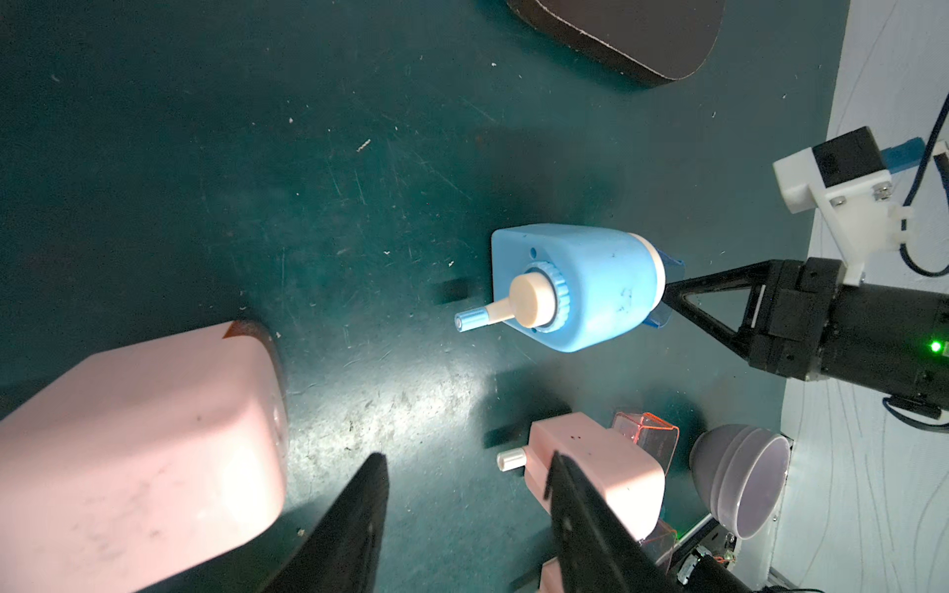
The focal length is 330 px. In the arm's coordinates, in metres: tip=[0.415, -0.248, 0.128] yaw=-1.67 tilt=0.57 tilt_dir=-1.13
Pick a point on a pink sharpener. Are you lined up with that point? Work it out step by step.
Pink sharpener: pixel (128, 462)
Where the gripper would land: (376, 350)
Offset right in the image ≈ -0.082 m
Offset up in the image ≈ 0.009 m, after correcting for the viewing angle (in raw pixels, the point is below the landing spot)
Image right, in the arm's axes = (cos(yaw), sin(yaw)) = (cos(-1.67), sin(-1.67)) = (-0.099, -0.995)
Image up, in the arm's axes = (-sin(yaw), cos(yaw)) = (0.995, -0.099)
Move = offset right × image right + offset up × image up = -0.082 × (-0.099, -0.995) + 0.009 × (0.995, -0.099) = (0.017, 0.081) m
Goal = tip + move = (0.415, -0.248) + (0.017, 0.081) = (0.432, -0.167) m
Length of the move = √(0.017² + 0.081²) = 0.083 m
Lined up (within 0.02 m)? 0.083 ≥ 0.02, so no
